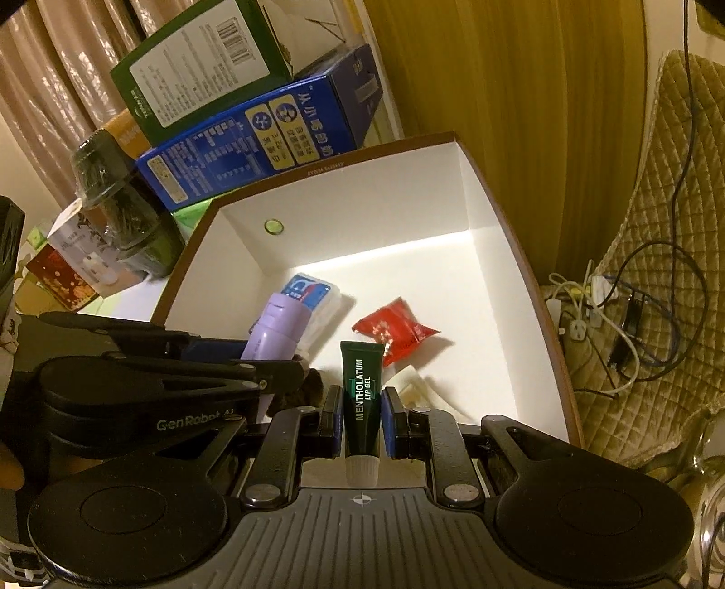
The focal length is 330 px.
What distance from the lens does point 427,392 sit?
22.3 cm

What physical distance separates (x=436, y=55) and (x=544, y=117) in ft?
0.723

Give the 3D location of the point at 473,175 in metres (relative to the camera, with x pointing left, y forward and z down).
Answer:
(-0.085, 0.230, -0.104)

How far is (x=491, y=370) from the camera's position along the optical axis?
243 millimetres

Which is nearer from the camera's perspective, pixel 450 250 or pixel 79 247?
pixel 450 250

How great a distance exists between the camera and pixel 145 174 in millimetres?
351

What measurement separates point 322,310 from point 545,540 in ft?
0.890

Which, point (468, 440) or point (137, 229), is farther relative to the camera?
point (137, 229)

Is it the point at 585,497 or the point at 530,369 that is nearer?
the point at 585,497

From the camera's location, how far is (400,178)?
293mm

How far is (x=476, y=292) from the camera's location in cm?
29.1

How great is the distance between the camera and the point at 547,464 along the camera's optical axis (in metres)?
0.061

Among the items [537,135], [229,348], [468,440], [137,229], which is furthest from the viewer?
[537,135]

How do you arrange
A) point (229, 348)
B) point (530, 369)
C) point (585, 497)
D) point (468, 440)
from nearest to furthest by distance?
point (585, 497) < point (468, 440) < point (530, 369) < point (229, 348)

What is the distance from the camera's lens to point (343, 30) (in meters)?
0.404

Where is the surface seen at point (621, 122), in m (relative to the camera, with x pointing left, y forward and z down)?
(-0.501, 0.427, -0.369)

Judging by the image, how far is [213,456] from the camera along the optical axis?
66 millimetres

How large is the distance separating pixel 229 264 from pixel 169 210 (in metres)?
0.177

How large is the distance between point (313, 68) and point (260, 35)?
0.267ft

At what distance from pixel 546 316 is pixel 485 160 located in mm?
499

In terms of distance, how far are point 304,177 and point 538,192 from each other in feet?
1.653

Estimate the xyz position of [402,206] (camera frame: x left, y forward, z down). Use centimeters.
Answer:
(-4.0, 31.7, -10.5)

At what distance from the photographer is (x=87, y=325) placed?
142 millimetres
